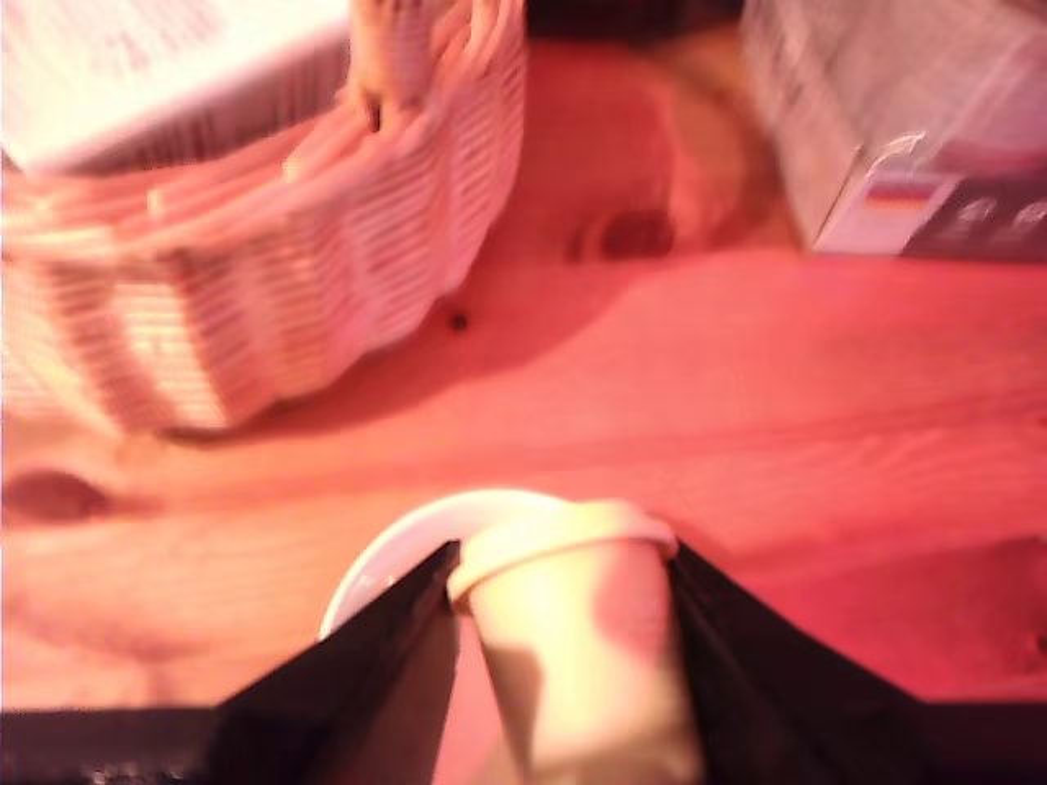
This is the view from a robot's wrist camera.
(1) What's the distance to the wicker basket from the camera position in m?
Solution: The wicker basket sits about 0.181 m away.
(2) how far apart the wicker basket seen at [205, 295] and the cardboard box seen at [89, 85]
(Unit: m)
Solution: The distance is about 0.054 m.
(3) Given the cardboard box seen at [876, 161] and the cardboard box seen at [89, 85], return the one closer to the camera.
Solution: The nearer one is the cardboard box seen at [89, 85].
